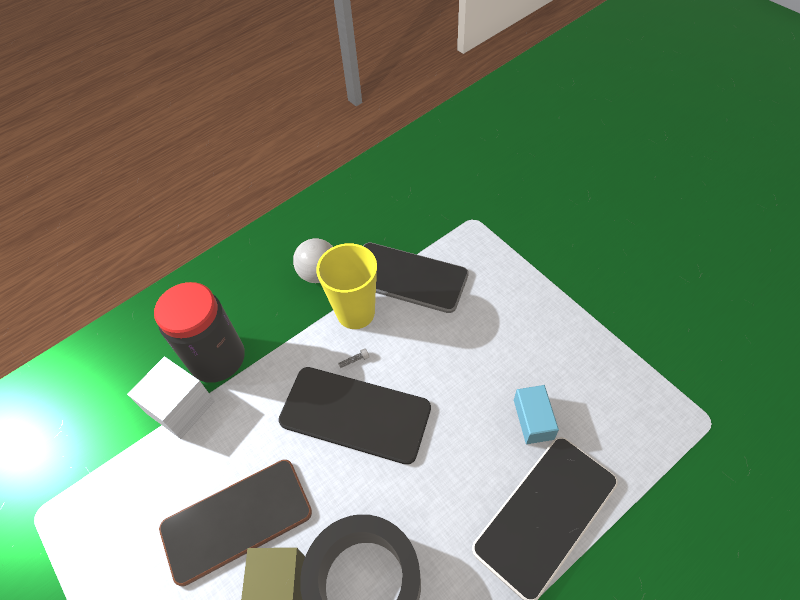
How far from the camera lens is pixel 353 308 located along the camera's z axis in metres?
0.686

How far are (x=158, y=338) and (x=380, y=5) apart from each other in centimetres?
233.4

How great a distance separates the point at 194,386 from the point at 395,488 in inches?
9.46

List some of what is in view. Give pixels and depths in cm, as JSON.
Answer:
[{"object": "cup", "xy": [348, 275], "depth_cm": 72.4}, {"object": "phone", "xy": [544, 518], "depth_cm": 59.7}]

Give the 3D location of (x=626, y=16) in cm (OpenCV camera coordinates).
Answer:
(40.3, -50.5, 106.8)

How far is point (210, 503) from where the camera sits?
2.033 ft

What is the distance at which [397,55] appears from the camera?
243.7cm

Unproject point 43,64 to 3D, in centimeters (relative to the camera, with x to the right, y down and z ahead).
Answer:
(-149.4, -98.7, 251.4)

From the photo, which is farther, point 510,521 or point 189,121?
point 189,121

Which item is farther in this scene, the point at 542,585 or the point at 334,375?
the point at 334,375

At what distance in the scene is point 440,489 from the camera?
62.5cm

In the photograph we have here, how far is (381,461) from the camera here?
64.4cm

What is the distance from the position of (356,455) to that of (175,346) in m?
0.224

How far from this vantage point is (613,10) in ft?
3.542

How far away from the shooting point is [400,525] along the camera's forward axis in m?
0.607

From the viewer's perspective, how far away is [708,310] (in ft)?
2.394

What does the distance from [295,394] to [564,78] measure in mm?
679
